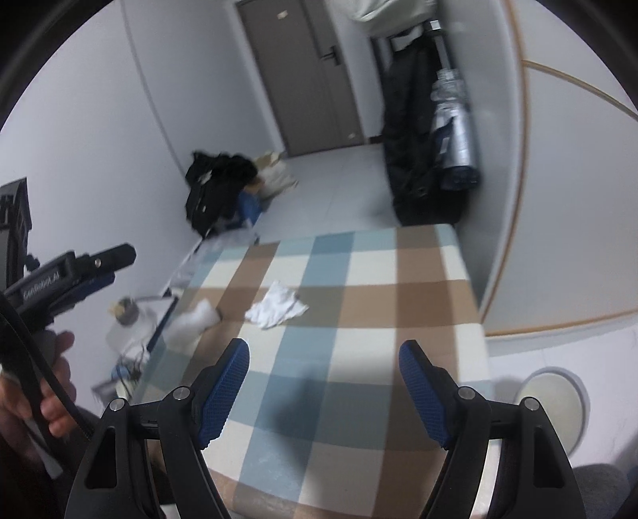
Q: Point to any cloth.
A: (359, 319)
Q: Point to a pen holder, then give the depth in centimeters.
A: No pen holder in view, so I can't say.
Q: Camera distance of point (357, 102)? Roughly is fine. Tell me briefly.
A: About 187 cm.
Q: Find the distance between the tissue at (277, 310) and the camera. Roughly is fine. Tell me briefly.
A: I'd estimate 29 cm.
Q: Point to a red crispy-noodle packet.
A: There isn't a red crispy-noodle packet in this view.
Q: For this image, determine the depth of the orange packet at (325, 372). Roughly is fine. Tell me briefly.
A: I can't spot any orange packet.
